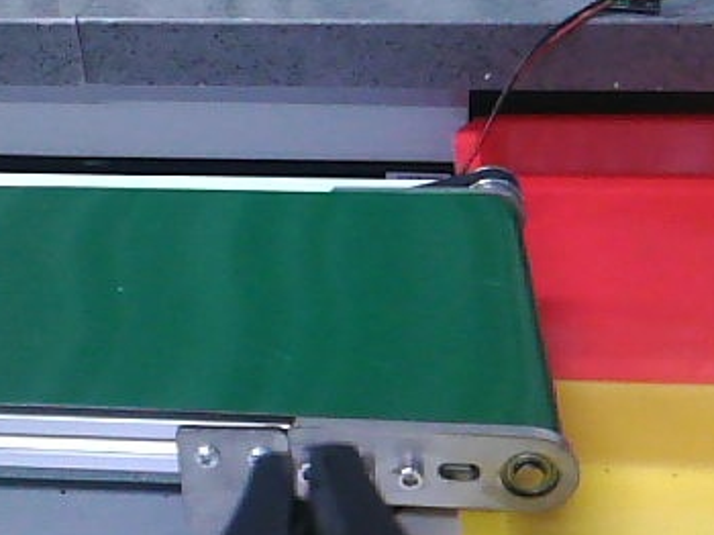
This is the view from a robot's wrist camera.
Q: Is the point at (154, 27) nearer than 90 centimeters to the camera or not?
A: yes
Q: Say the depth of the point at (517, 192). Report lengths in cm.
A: It's 42.3 centimeters away.
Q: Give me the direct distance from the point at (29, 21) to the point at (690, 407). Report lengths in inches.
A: Around 15.9 inches, point to point.
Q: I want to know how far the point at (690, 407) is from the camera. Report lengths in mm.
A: Roughly 369 millimeters from the viewpoint.
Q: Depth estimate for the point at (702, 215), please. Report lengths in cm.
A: Its depth is about 54.2 centimeters.
